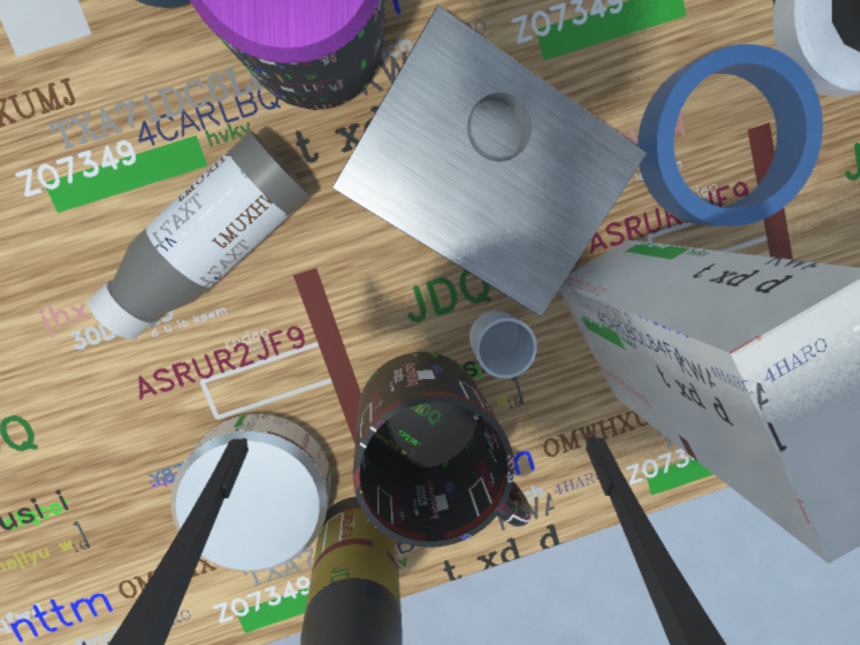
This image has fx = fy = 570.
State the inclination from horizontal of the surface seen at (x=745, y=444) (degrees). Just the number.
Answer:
90
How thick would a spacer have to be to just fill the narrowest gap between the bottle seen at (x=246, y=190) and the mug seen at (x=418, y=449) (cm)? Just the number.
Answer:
9.7
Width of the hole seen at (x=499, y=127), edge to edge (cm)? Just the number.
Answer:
3.3
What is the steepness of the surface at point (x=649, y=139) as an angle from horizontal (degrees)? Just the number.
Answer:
90
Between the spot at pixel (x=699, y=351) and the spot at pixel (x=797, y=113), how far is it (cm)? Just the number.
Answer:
20.9
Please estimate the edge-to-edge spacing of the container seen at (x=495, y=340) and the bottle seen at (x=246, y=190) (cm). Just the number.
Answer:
11.6
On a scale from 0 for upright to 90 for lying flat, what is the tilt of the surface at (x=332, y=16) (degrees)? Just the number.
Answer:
90
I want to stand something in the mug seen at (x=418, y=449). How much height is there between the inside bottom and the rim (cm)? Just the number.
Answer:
8.0
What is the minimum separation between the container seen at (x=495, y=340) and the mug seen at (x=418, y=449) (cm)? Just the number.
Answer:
1.0
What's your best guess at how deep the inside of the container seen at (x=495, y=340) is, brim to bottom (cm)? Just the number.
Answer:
3.0
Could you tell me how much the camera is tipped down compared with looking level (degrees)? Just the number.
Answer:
78
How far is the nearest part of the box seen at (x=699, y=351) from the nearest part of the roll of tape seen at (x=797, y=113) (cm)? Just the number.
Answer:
2.7
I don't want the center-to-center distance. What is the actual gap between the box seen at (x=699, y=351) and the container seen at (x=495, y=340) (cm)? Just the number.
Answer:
3.0
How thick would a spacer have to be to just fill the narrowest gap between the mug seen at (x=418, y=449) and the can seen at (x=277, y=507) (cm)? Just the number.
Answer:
2.5
